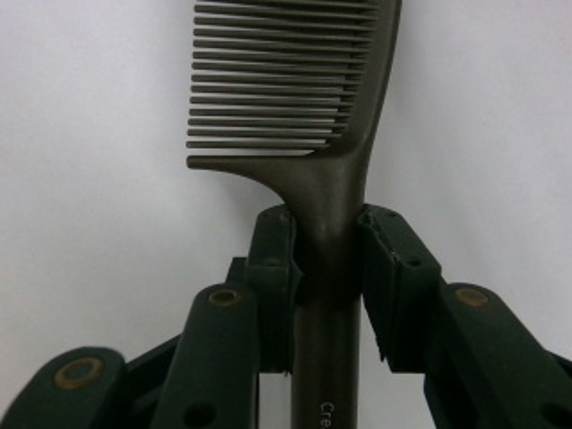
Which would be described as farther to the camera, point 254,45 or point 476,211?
point 476,211

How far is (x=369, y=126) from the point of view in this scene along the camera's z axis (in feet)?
0.315

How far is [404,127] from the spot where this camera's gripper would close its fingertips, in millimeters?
47

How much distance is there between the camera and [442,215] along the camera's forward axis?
0.436 ft

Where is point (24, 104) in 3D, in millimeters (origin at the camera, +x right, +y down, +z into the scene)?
(-76, -32, 114)

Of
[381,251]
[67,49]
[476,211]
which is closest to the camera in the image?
[381,251]

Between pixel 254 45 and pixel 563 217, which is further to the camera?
pixel 563 217

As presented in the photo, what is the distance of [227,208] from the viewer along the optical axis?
0.407ft

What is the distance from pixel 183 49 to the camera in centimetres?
11.3

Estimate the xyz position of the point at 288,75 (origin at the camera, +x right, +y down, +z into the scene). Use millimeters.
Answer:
(1, -34, 96)

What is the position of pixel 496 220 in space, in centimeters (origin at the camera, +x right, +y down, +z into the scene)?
(7.4, 0.2, 13.5)

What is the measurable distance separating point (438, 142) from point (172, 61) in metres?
0.089

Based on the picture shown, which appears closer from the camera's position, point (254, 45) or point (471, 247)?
point (254, 45)

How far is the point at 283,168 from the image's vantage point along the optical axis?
9.4cm

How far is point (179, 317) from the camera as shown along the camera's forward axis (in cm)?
12.7

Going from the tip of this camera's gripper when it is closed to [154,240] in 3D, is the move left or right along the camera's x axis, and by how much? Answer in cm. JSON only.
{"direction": "left", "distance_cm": 5.2}

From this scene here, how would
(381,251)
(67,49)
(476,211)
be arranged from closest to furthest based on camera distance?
(381,251) → (67,49) → (476,211)

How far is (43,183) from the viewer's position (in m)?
0.117

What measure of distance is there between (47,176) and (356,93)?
3.66 inches

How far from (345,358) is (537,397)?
0.053 m

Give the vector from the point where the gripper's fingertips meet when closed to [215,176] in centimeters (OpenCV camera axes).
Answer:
(-3.3, -1.8, 1.0)

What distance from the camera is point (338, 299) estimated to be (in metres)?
0.095

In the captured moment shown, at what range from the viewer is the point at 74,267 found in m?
0.121

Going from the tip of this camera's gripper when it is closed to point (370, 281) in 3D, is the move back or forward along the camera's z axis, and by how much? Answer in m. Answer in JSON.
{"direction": "back", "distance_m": 0.023}

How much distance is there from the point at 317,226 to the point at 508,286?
89 millimetres

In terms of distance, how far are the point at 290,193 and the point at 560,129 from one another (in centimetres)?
10.6
